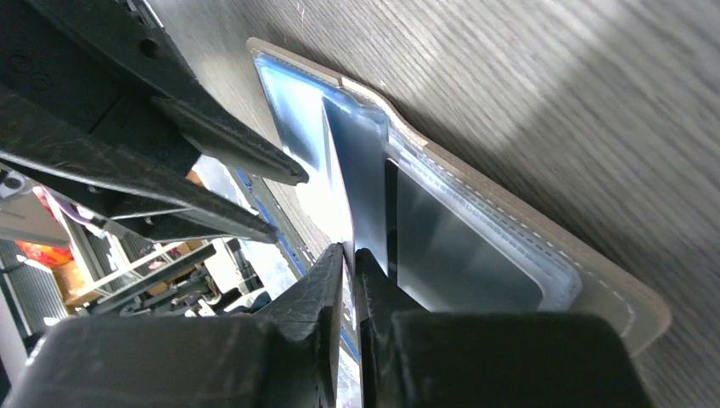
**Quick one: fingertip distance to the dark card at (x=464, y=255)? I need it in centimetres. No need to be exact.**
Roughly 6 centimetres

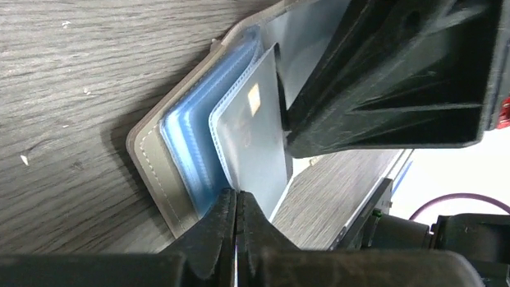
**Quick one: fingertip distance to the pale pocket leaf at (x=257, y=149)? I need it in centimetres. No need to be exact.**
Roughly 2 centimetres

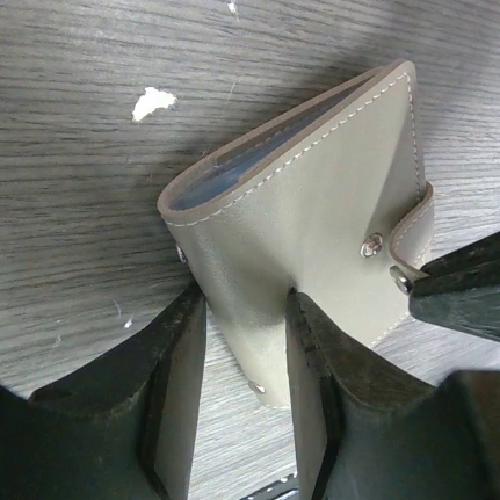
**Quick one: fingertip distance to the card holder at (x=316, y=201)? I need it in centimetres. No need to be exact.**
Roughly 4 centimetres

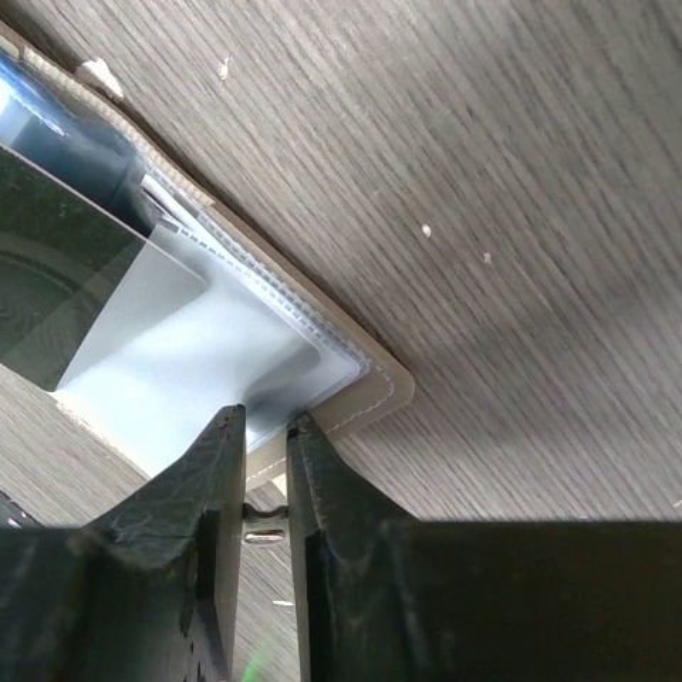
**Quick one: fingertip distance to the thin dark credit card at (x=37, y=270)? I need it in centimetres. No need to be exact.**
Roughly 6 centimetres

